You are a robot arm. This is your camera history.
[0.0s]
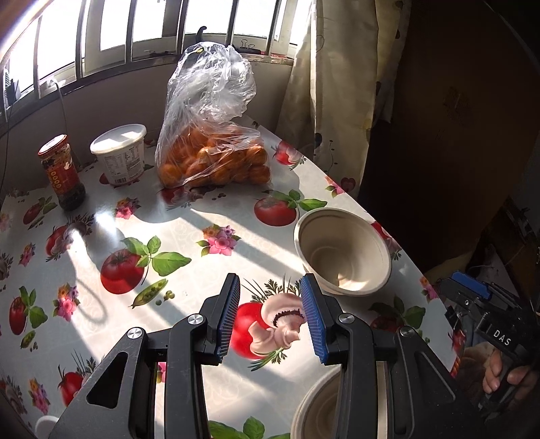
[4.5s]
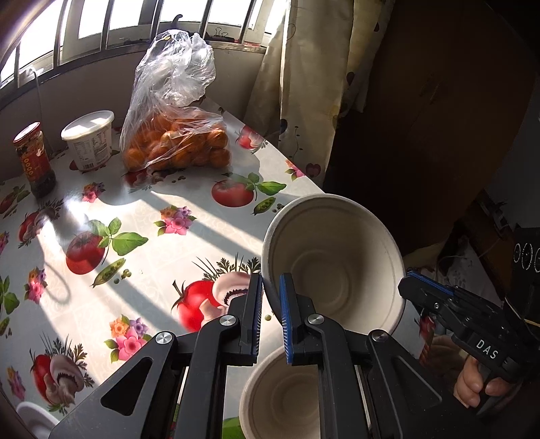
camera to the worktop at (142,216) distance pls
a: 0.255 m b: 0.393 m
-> a
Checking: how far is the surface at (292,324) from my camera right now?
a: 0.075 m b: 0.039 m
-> a
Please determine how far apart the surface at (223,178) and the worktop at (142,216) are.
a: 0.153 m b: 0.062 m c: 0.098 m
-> a
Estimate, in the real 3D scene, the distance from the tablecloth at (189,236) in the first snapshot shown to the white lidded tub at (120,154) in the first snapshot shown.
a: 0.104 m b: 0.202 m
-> b
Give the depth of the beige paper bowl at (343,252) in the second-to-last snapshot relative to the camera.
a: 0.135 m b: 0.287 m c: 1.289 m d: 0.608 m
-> b
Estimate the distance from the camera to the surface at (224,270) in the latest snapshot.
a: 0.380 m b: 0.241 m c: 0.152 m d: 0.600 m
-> b
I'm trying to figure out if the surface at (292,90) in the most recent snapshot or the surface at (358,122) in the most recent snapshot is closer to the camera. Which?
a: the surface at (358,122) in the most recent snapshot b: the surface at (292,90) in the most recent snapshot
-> b
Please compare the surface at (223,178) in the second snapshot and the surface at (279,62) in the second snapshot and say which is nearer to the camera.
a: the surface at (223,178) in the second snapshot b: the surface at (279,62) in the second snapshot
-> a
